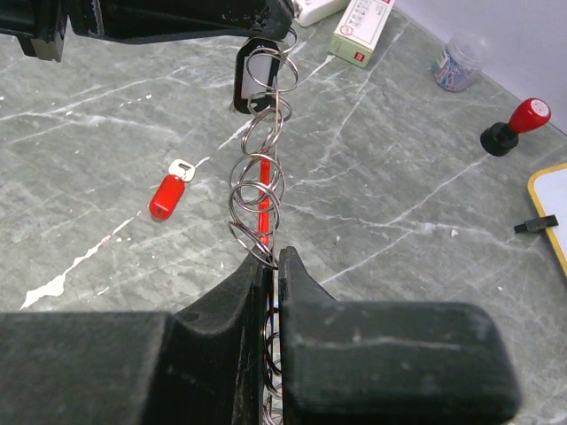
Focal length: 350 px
[request] which way does the red fob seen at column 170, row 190 need to move to get to the black-tagged key? left or right?
[reply] right
[request] For the red fob to reach the black-tagged key, which vertical direction in the image does it need to move?
[reply] up
[request] If the black-tagged key is the reference, is the red fob farther from the camera or closer?
[reply] farther
[request] Is the red fob over 10 millimeters across?
[reply] yes
